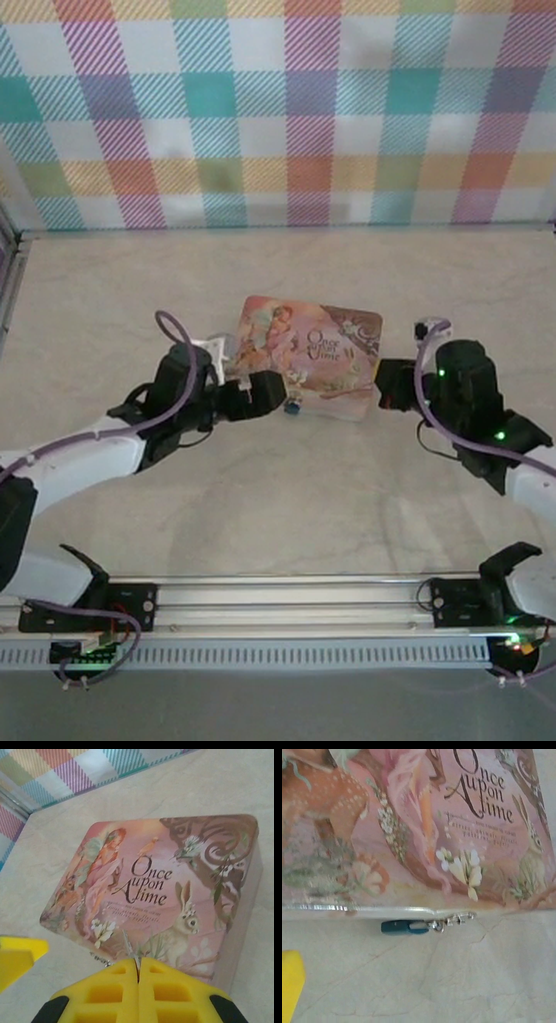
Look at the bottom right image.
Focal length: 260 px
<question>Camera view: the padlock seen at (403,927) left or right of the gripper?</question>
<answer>left</answer>
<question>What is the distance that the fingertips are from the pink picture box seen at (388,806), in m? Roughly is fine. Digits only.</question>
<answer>0.08</answer>
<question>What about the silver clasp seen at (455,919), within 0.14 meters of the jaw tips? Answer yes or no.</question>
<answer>yes</answer>
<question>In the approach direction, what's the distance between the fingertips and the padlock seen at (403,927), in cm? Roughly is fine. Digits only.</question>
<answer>7</answer>
